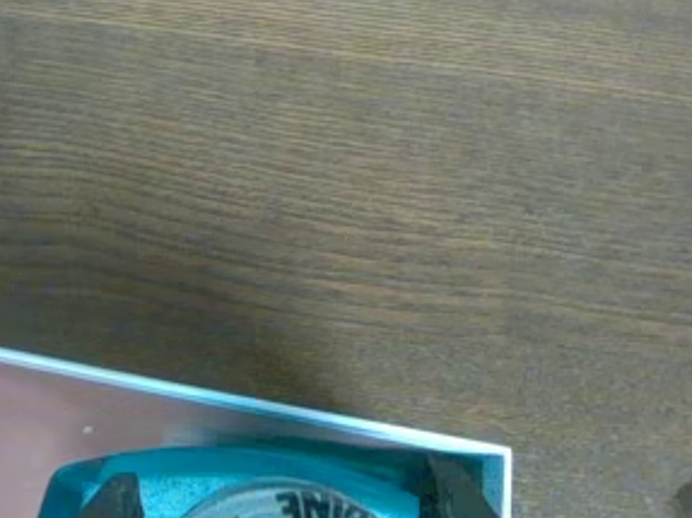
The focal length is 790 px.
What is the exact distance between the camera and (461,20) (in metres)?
0.324

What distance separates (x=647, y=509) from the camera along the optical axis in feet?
0.893

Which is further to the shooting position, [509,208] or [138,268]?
[509,208]

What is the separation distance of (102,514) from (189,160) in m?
0.214

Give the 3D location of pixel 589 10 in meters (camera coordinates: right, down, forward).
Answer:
(0.101, -0.104, 0.337)

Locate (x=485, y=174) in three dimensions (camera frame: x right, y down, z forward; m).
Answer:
(0.052, -0.032, 0.303)

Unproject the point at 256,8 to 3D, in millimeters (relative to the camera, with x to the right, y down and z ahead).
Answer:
(-36, -100, 308)

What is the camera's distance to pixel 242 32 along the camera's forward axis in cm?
30.3

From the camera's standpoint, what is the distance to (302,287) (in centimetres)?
27.4

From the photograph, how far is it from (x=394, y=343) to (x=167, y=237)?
8.7 centimetres

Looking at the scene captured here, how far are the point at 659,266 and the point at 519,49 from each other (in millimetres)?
100

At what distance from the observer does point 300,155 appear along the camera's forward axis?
11.44 inches

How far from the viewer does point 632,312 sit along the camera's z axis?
29.6cm

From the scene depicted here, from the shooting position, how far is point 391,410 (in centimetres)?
26.7

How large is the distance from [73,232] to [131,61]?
72 mm

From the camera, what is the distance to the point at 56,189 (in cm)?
26.8

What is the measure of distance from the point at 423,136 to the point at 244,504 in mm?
241

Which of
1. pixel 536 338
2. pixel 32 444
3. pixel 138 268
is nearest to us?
pixel 32 444

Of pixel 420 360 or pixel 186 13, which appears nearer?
pixel 420 360

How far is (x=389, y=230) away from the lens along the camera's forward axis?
0.944 feet

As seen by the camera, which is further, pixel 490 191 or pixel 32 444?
pixel 490 191

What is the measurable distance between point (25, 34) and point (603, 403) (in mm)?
250

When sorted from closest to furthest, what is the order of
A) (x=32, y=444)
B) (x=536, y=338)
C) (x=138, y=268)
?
(x=32, y=444) < (x=138, y=268) < (x=536, y=338)
